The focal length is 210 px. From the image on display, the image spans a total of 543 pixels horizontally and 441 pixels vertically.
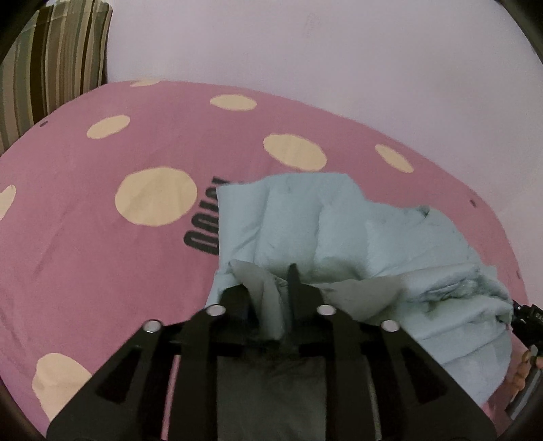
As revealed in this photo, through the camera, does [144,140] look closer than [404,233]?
No

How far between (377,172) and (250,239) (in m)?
0.294

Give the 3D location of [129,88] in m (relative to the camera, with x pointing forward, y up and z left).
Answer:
(0.438, 0.406, 0.438)

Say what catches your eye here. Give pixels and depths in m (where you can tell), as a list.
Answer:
- pale blue puffer jacket [322,223]: 0.205 m
- pink bedspread [85,237]
- striped cushion [51,68]
- pale wall [339,51]: 0.393 m

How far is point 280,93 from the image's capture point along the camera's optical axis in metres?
0.515

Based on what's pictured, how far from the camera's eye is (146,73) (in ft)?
1.631

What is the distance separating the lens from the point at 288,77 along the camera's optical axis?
478 millimetres

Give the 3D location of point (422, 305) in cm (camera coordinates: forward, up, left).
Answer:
(15.3, -8.4, -14.8)

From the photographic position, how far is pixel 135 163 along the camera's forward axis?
0.232 metres

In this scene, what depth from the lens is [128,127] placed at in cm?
28.9

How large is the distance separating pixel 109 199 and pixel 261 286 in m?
0.205

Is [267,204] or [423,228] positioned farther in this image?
[423,228]

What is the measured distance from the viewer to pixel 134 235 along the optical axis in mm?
170

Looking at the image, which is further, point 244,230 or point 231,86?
point 231,86

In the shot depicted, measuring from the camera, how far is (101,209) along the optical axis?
0.576 ft

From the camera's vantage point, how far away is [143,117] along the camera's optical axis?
0.320 m

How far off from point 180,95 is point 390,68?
55.6 centimetres

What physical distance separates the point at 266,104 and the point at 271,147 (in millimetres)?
201
